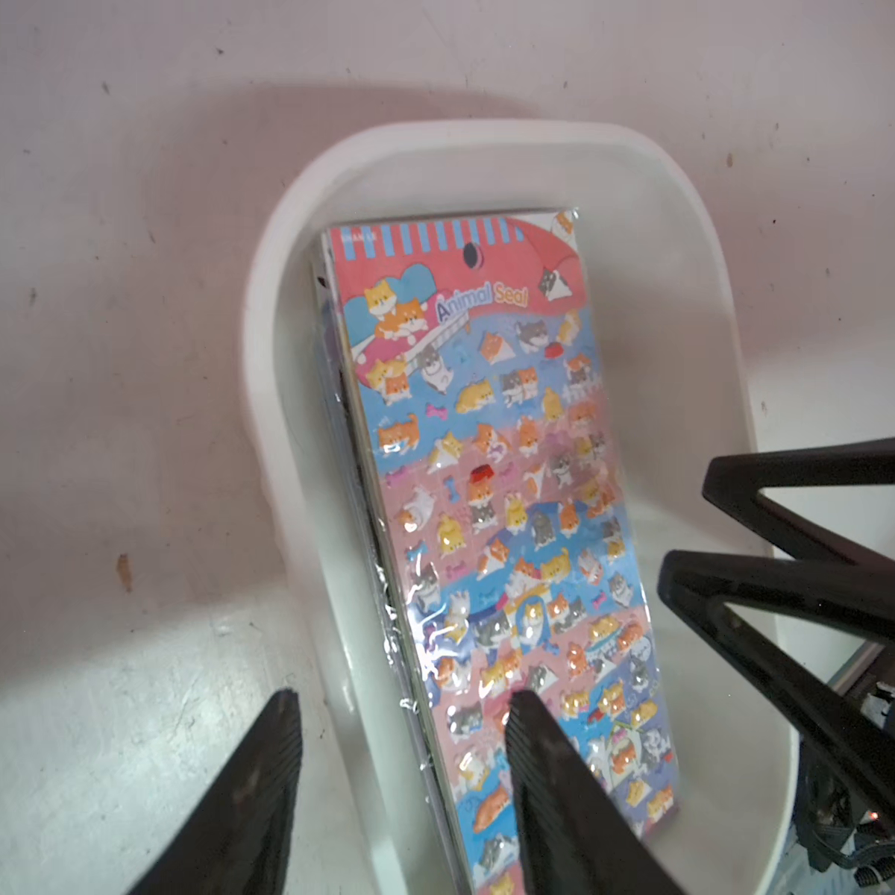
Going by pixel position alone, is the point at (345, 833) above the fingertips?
No
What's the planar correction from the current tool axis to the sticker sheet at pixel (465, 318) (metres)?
Right by 0.020 m, up by 0.050 m
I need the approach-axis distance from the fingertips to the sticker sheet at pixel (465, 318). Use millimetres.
Approximately 90 mm
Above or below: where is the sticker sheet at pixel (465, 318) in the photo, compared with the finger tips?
Above
